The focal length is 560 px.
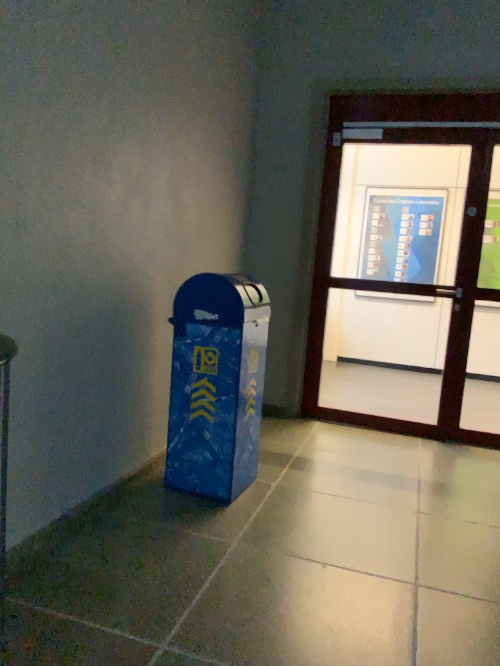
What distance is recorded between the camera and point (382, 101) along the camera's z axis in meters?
3.90

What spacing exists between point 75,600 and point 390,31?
387cm

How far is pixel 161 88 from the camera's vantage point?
2.71m

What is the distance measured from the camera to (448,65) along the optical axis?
12.2 ft

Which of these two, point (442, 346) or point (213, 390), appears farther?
point (442, 346)

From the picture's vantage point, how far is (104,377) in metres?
2.52

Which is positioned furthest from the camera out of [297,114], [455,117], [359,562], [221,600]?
[297,114]

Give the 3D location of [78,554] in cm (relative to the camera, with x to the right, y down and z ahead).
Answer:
(-64, 86, 209)

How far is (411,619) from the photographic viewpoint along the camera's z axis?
1868 millimetres

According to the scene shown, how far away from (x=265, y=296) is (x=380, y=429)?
170cm

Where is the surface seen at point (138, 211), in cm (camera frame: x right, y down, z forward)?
(-52, -54, 263)

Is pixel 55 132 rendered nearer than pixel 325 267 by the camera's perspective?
Yes

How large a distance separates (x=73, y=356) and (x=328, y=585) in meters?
1.32

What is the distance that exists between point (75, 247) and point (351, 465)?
80.0 inches

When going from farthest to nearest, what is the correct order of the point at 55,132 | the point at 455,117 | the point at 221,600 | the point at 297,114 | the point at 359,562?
the point at 297,114 > the point at 455,117 > the point at 359,562 > the point at 55,132 > the point at 221,600

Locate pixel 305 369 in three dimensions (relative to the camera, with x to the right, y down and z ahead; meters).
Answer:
(0.42, 0.33, 4.22)

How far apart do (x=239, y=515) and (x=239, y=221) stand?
2190 millimetres

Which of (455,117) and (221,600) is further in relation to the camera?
(455,117)

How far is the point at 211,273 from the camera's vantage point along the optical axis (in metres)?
3.49

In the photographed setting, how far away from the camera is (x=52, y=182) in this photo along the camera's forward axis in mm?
2014

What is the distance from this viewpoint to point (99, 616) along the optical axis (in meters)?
1.76

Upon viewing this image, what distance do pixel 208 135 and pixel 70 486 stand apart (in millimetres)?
2125

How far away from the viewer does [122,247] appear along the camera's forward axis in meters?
2.54
